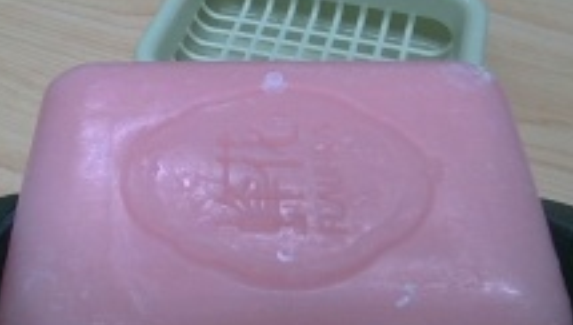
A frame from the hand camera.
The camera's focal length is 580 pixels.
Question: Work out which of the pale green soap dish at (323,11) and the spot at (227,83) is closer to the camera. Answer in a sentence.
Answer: The closer one is the spot at (227,83).

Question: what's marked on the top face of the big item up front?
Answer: an embossed oval-like outline with characters inside

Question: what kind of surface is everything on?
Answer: a light wood-grain surface

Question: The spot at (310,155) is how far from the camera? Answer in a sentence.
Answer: The spot at (310,155) sits about 0.085 m away.

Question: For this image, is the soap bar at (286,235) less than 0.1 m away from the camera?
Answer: yes

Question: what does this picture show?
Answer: a pink bar of soap up close, with a pale green slatted dish behind it on a wood-look surface.

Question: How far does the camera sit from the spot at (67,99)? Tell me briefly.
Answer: About 0.089 m.

